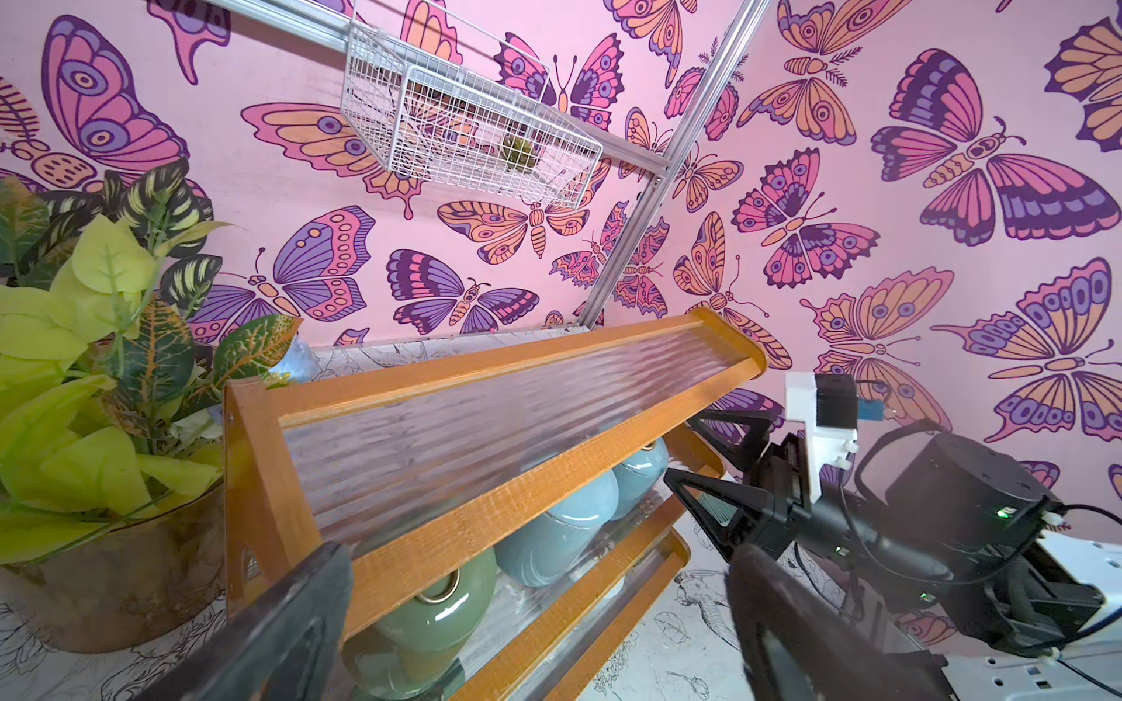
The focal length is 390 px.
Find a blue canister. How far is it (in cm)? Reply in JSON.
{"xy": [539, 551], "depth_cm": 27.9}
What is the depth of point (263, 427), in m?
0.14
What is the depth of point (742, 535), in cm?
31.9
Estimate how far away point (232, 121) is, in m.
0.41
